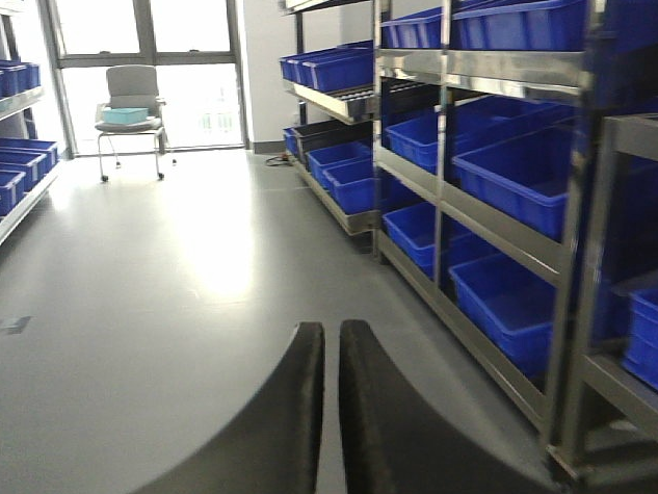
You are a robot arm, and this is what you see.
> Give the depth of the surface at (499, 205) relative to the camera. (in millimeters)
Its depth is about 1382 mm.
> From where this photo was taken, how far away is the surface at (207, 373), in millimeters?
That's 1746 mm.
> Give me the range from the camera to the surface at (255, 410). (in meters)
Somewhere near 0.081 m.
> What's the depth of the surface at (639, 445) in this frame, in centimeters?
I'd estimate 130.5 cm.
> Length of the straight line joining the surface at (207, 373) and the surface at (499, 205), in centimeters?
108.1 cm
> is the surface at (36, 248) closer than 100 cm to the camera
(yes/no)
No
